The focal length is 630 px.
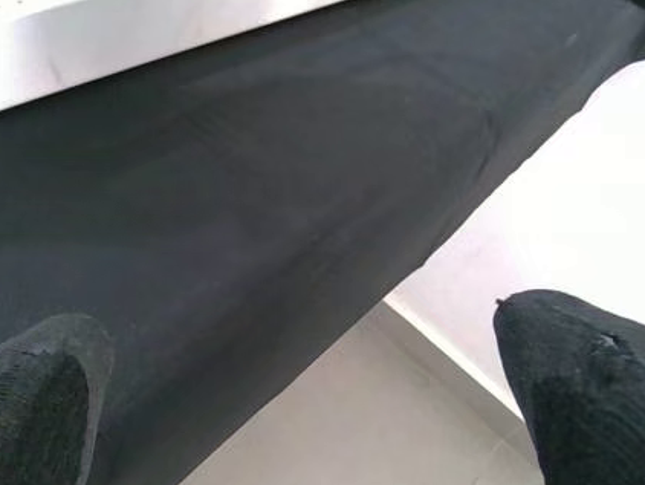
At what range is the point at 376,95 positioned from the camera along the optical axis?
0.30 meters

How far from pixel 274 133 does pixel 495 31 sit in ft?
0.60

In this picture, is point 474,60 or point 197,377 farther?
point 474,60

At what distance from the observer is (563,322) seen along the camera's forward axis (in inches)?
3.44

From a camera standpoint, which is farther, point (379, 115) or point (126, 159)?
point (379, 115)

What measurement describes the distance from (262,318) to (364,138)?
106 millimetres

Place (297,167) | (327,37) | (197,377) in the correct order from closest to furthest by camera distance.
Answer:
(197,377) → (297,167) → (327,37)

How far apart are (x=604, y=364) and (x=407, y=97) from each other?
0.24 metres

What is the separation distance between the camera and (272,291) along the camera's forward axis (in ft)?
0.69

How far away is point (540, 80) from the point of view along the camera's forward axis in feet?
1.20

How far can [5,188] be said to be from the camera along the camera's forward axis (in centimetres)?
19.5

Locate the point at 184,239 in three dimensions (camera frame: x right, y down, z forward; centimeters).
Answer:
(-4.6, -0.1, 20.7)

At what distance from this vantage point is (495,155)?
0.33 m

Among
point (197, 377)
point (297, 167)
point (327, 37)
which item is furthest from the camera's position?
point (327, 37)

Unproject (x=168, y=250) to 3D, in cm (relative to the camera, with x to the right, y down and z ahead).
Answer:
(-5.0, 0.3, 20.3)

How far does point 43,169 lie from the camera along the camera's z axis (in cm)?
20.4

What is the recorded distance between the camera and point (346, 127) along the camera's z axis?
0.897 ft

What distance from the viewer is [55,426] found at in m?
0.07

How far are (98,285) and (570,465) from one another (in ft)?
0.48

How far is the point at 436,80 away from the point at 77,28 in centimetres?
18.0

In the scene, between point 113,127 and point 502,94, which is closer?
point 113,127

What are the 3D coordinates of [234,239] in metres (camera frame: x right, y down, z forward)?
(-0.030, -0.001, 0.215)

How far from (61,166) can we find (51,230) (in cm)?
2.7
